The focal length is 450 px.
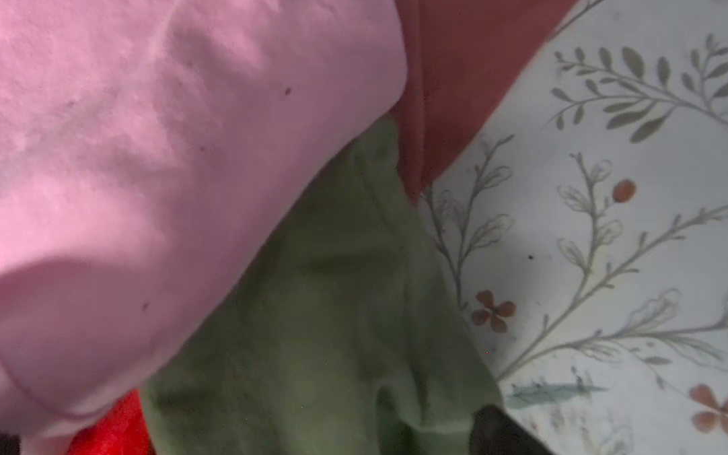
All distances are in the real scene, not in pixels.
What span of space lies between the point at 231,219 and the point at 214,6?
0.059 m

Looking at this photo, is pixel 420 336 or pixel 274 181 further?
pixel 420 336

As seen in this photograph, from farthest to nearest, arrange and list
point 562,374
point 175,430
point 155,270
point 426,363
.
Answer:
point 562,374 → point 426,363 → point 175,430 → point 155,270

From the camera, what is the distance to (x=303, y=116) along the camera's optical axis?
0.386 ft

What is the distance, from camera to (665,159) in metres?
0.180

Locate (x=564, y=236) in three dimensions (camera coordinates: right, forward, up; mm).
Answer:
(67, 185, -1)

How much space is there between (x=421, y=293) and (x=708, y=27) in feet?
0.429

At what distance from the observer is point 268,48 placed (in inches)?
4.69

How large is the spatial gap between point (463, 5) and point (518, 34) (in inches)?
0.92

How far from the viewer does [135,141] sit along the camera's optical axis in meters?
0.096

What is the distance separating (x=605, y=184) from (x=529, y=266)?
3.7 centimetres

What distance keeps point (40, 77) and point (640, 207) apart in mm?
196

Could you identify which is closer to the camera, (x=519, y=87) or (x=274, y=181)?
(x=274, y=181)

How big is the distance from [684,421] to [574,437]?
0.030m

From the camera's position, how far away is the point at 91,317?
8.8 cm

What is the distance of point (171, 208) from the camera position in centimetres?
9.1

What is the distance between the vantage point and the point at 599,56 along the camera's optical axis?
0.613 ft

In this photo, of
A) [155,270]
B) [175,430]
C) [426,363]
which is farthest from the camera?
[426,363]

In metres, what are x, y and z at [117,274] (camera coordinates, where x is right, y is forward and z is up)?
(-0.053, 0.089, -0.010)

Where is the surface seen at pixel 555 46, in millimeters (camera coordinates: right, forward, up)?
(70, 190, 65)

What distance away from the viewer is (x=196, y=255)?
0.096 m

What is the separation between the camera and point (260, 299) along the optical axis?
126 mm

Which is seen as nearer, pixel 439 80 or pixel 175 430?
pixel 175 430
